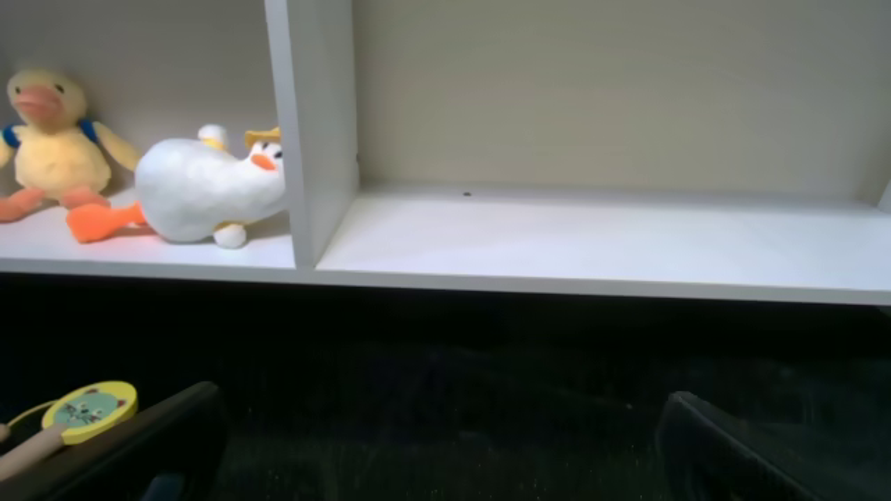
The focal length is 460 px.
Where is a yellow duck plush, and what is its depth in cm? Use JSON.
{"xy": [63, 171], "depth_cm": 38.0}
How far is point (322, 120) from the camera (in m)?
0.326
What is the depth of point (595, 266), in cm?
32.6
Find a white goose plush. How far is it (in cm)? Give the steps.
Position in the image: (209, 192)
Opposite edges: (174, 242), (178, 139)
Size in the image = sqrt((178 - 174)^2 + (242 - 139)^2) = 103 px
True size ≈ 7.6 cm
Distance = focal length * true size / size in the image = 460 * 7.6 / 103 = 33.9 cm
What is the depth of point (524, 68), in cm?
43.4
